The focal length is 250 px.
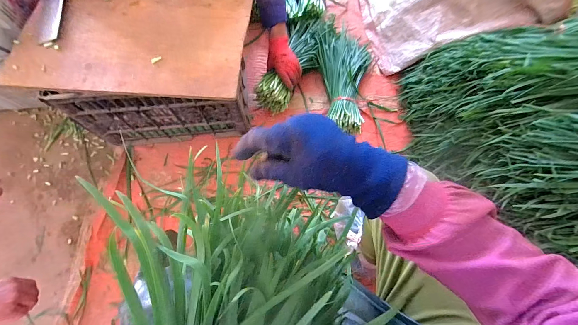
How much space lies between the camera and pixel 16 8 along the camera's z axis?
0.650 meters

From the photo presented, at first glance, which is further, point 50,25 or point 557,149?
point 50,25

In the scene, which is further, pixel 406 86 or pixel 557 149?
pixel 406 86

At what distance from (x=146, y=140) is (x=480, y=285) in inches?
34.47

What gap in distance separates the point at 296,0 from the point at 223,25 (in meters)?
0.450

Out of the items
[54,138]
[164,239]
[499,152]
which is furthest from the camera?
[54,138]

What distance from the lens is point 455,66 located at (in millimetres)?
695

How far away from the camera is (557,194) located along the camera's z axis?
48.2cm

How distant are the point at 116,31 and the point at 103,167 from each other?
0.419 metres

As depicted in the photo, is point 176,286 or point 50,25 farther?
point 50,25

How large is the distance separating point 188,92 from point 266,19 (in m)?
0.386

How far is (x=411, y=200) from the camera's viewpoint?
22.0 centimetres

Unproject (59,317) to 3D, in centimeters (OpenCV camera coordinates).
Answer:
(-58.0, 39.3, 63.4)

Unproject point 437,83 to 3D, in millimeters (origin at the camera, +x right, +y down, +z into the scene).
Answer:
(437, -233, 737)

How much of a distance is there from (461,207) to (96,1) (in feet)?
2.942

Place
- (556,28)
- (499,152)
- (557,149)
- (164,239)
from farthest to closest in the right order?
(556,28) > (499,152) > (557,149) > (164,239)

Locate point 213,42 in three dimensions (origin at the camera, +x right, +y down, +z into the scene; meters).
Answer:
(-0.186, -0.295, 0.617)

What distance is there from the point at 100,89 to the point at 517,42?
99.8 cm

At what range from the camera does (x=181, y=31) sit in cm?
62.4

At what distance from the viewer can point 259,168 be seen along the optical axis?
0.837ft

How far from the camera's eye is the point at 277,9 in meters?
0.754

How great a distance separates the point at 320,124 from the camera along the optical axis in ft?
0.778

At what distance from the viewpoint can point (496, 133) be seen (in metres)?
0.577
